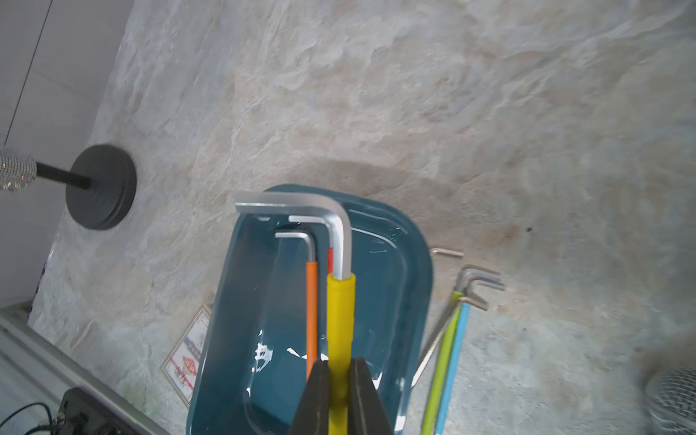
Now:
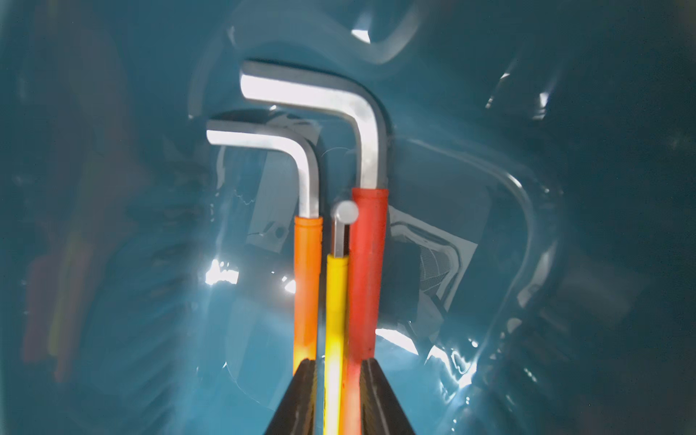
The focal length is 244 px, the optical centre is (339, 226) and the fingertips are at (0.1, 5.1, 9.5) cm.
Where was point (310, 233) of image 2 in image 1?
[312, 268]
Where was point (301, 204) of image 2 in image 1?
[308, 256]
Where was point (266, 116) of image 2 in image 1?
[296, 225]
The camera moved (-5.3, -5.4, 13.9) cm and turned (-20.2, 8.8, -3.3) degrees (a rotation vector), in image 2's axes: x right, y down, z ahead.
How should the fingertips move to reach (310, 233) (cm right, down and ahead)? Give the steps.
Match in image 1: (312, 268)
Lens distortion: small, but non-square pixels can throw off triangulation
Estimated depth: about 9.2 cm
Right of the camera = (x - centre x) * depth / focal length = (310 - 339) * 9.2 / 244 = -1.1 cm
Down from the camera = (y - centre y) * depth / focal length = (233 - 226) * 9.2 / 244 = 0.3 cm
Offset = (right, down, depth) - fingertips = (-1.1, 0.3, 9.2) - (0.1, 5.1, 9.5) = (-1.2, -4.8, -0.3) cm
Is that point where the fingertips would close? no
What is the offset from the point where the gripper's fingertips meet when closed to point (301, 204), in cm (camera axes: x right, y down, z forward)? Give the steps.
Match in image 1: (308, 256)
Lens distortion: small, but non-square pixels can throw off triangulation
Estimated depth: about 9.3 cm
Right of the camera = (x - centre x) * depth / focal length = (301 - 339) * 9.3 / 244 = -1.4 cm
Down from the camera = (y - centre y) * depth / focal length = (204 - 226) * 9.3 / 244 = -0.8 cm
Offset = (right, down, depth) - fingertips = (-1.4, -0.8, 9.3) - (0.1, 5.1, 9.5) = (-1.5, -5.9, -0.2) cm
Is that point where the fingertips would close? no
